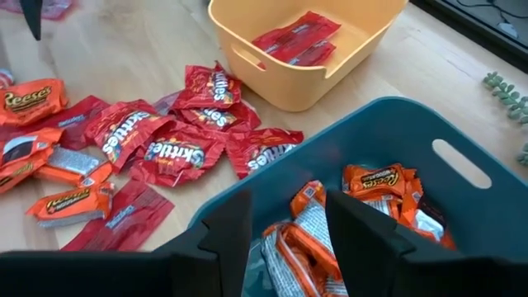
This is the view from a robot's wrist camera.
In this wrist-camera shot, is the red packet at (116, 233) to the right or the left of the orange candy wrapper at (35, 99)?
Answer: right
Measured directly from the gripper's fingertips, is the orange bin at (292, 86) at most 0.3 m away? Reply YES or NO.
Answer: YES
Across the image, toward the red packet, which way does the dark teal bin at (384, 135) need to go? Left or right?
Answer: left
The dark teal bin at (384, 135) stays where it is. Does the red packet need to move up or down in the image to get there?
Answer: up
